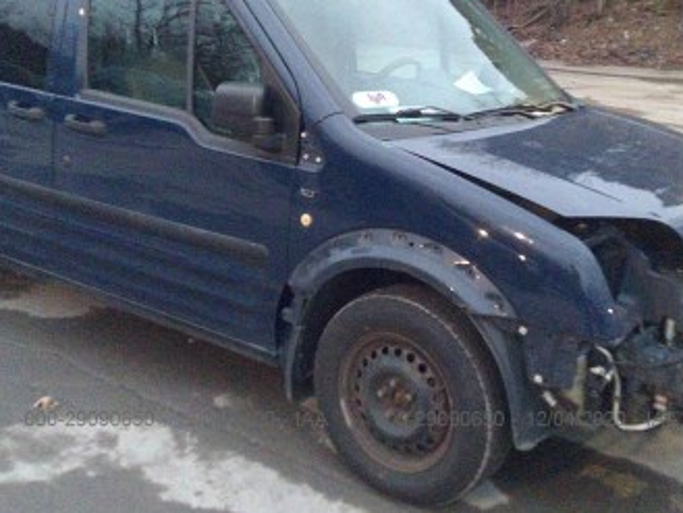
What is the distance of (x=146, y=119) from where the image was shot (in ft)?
12.7

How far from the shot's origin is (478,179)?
315 centimetres

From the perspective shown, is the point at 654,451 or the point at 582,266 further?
the point at 654,451

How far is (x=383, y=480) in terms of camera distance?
11.4 ft

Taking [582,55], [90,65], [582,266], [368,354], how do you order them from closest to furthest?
[582,266] < [368,354] < [90,65] < [582,55]

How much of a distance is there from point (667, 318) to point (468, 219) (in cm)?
72

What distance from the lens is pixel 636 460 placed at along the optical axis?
3.79 m

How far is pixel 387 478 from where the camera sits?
137 inches

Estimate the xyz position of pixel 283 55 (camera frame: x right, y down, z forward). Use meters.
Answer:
(-0.21, -0.74, 3.49)

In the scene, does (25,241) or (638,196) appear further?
(25,241)

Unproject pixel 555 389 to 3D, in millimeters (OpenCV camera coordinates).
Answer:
(666, 410, 3023)

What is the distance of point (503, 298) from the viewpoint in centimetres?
305

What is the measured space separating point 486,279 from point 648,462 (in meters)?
1.24

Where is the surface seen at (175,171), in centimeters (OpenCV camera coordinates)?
(-66, -34, 380)

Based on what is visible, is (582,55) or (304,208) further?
(582,55)

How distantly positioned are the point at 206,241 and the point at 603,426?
64.0 inches

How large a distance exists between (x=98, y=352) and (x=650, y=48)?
55.0ft

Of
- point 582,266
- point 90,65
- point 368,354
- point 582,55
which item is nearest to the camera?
point 582,266

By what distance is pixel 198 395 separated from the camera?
14.1ft

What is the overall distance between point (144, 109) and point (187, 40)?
0.34m

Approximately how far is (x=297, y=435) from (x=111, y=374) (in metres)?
1.05

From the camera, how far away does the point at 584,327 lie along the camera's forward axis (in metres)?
2.92

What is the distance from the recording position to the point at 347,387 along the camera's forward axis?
353cm
